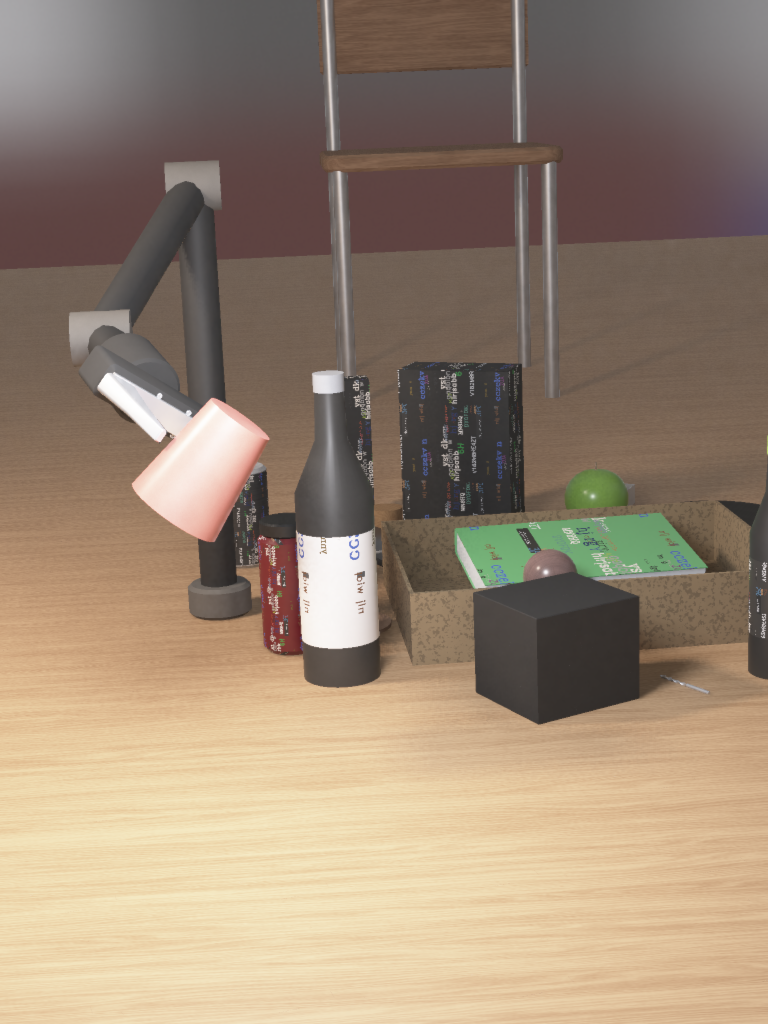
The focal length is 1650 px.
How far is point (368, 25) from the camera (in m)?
3.294
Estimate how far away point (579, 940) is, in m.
1.100
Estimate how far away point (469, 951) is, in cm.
109.2
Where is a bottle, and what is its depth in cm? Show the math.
Position in the image: (336, 550)
Opposite edges: (327, 371), (343, 687)
Apparent size = sqrt((343 - 327)**2 + (687 - 371)**2) = 316 px
Real size ~ 30.6 cm
Depth = focal length * real size / apparent size = 1650 * 30.6 / 316 = 159.8 cm
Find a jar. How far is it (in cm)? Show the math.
Position in the image: (280, 584)
Opposite edges: (275, 514), (283, 654)
Apparent size = sqrt((283 - 275)**2 + (654 - 514)**2) = 140 px
Real size ~ 14.4 cm
Depth = focal length * real size / apparent size = 1650 * 14.4 / 140 = 169.7 cm
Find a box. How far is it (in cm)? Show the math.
Position in the image: (461, 439)
Opposite edges: (400, 441), (522, 437)
Apparent size = sqrt((522 - 400)**2 + (441 - 437)**2) = 122 px
Real size ~ 15.5 cm
Depth = focal length * real size / apparent size = 1650 * 15.5 / 122 = 209.6 cm
